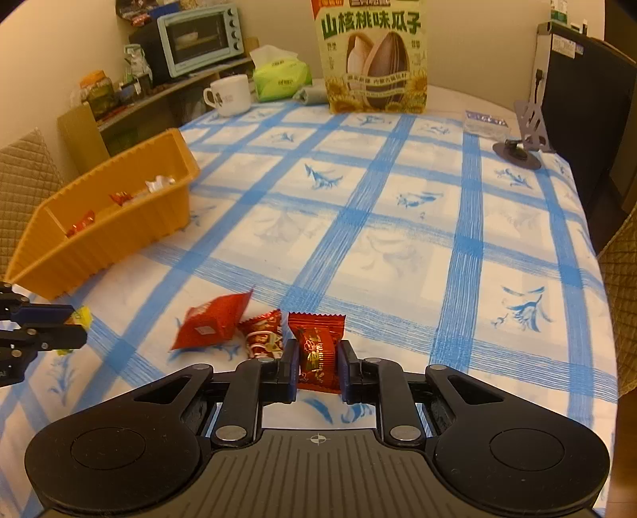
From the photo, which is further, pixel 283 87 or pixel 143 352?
pixel 283 87

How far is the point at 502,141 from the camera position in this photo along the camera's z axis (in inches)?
15.67

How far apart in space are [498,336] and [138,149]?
491mm

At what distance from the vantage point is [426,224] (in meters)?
0.271

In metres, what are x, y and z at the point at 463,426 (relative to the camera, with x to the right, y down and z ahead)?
(0.033, 0.034, 0.055)

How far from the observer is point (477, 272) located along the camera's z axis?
22.7 cm

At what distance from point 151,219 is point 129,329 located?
0.370 feet

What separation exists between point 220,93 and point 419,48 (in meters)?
0.402

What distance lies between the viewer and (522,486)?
0.034 meters

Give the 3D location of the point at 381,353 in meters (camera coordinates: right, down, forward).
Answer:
(0.042, 0.052, 0.191)

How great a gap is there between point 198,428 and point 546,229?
35.2 centimetres

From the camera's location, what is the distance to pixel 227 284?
0.797ft

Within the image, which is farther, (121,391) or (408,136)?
(408,136)

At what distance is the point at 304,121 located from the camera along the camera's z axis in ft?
1.579

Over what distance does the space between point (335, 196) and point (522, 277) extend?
0.207 meters

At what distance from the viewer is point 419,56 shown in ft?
1.287

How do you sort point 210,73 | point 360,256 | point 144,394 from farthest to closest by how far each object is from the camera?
point 210,73 → point 360,256 → point 144,394

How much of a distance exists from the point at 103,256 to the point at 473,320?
13.99 inches

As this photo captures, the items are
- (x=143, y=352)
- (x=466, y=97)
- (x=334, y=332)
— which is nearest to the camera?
(x=334, y=332)

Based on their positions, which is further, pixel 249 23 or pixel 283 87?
pixel 249 23

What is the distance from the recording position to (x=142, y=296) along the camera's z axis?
0.798ft

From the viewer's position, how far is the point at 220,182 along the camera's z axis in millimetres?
363

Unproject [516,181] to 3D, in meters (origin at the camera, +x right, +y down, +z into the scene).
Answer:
(0.263, -0.126, 0.318)
